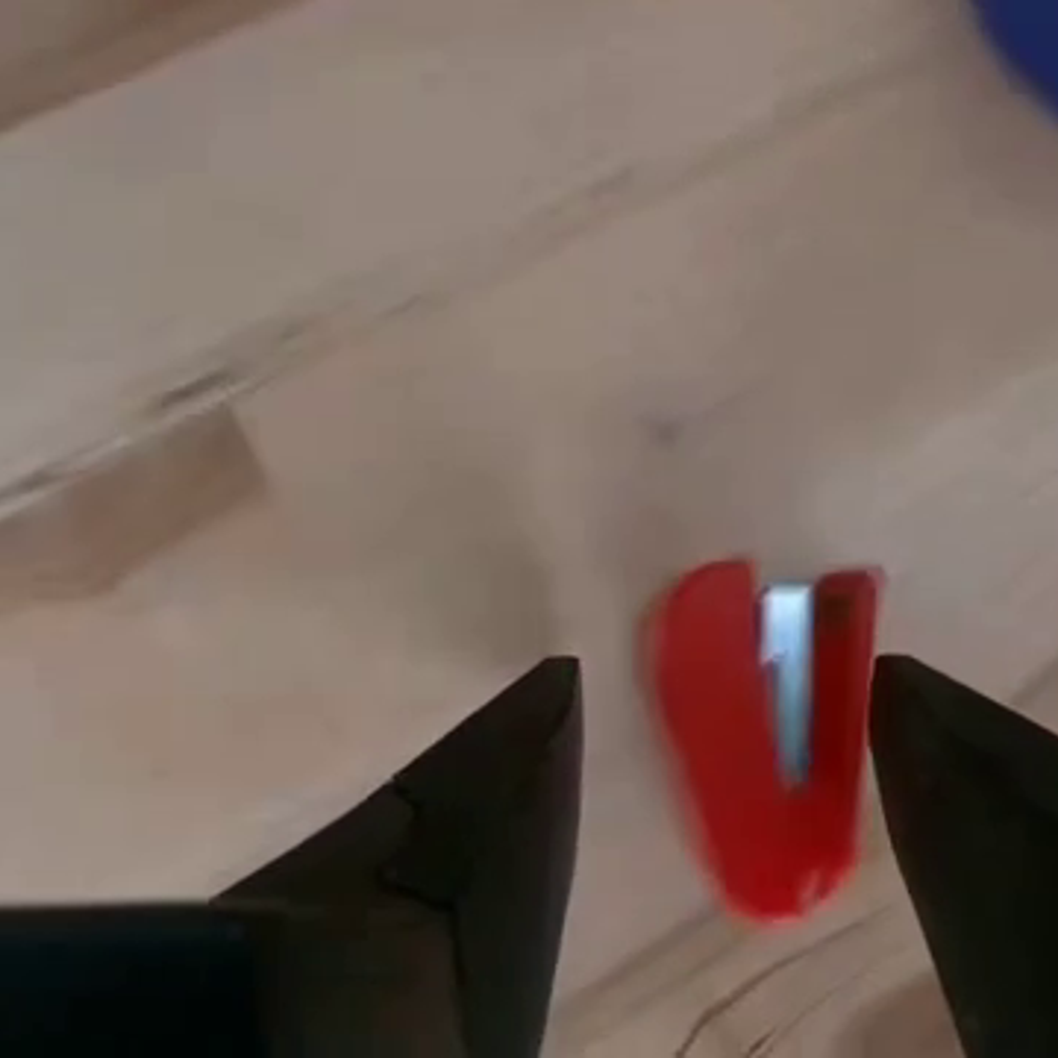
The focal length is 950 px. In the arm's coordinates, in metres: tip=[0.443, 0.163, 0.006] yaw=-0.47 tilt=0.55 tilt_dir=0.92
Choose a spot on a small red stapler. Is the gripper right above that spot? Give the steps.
Small red stapler: pixel (771, 739)
Spot straight below the gripper: (735, 690)
Error right in the picture ≈ 0.005 m
Error up in the picture ≈ -0.005 m
Picture right, in the arm's axes = (cos(yaw), sin(yaw)) = (cos(-0.47), sin(-0.47)) = (0.892, -0.453)
Picture up, in the arm's axes = (-sin(yaw), cos(yaw)) = (0.453, 0.892)
Move = error right × picture right + error up × picture up = 0.005 × (0.892, -0.453) + (-0.005) × (0.453, 0.892) = (0.002, -0.007) m
New position = tip + move = (0.443, 0.163) + (0.002, -0.007) = (0.445, 0.156) m
Length of the move = √(0.002² + (-0.007)²) = 0.007 m
Lined up (within 0.02 m)? 0.007 < 0.02, so yes
